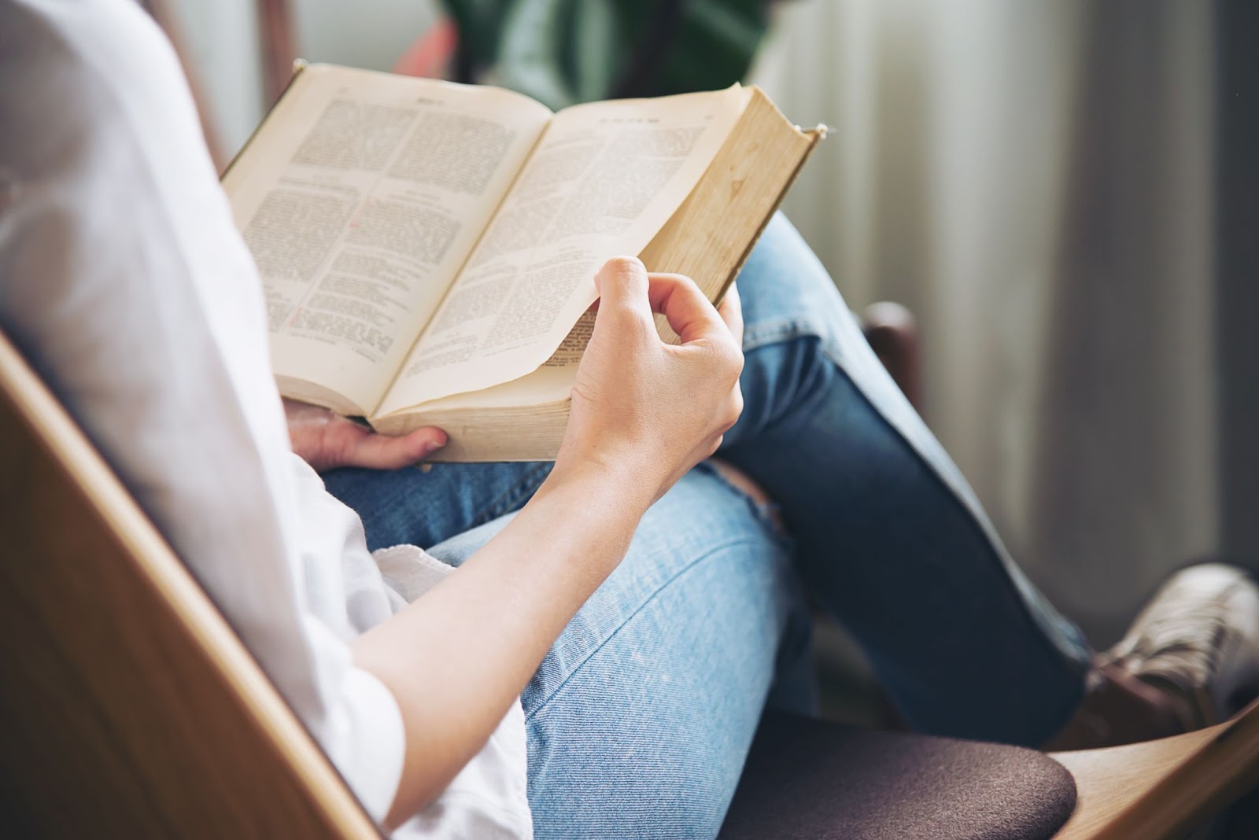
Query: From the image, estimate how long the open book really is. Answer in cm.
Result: 27.0 centimetres
